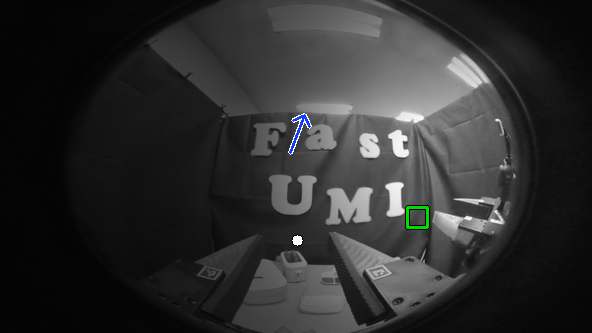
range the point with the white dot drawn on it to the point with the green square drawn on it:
859 mm.
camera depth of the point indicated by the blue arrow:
1122 mm.
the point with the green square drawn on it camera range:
711 mm.
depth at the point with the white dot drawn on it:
878 mm.
